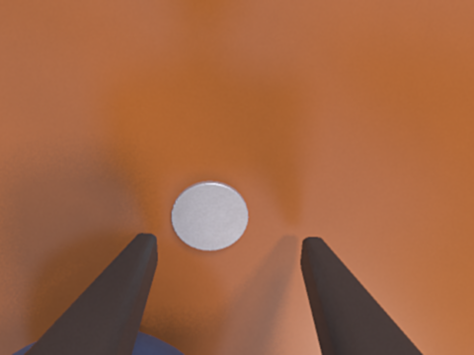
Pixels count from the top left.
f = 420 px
tool tip to the coin at column 209, row 215 = 1.2 cm
Fingers up or down in cam image for the spot at pixel column 9, row 115 = Up
end effector advance needed to reach the spot at pixel column 9, row 115 = 0.7 cm
required lateral move for the spot at pixel column 369, row 40 = Right
TCP aim correction toward the spot at pixel column 468, row 167 = Right: 7.0 cm, then up: 2.0 cm
